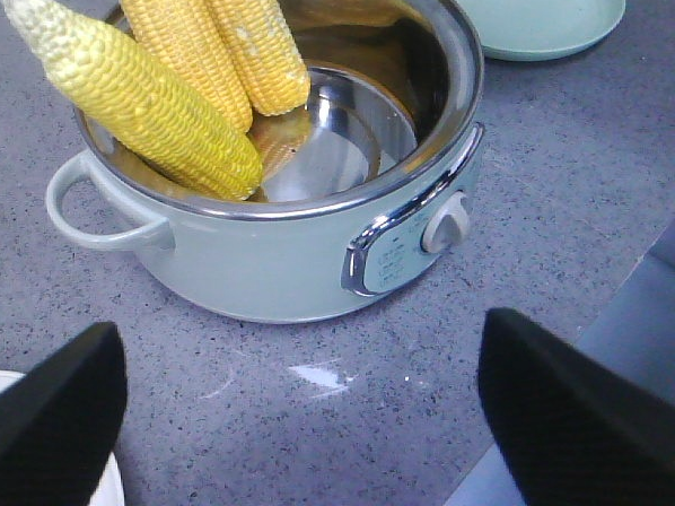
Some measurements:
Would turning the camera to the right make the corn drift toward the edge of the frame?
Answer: yes
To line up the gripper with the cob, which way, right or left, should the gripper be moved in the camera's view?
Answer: left
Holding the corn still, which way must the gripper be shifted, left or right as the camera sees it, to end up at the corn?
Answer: left
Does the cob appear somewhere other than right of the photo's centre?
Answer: yes
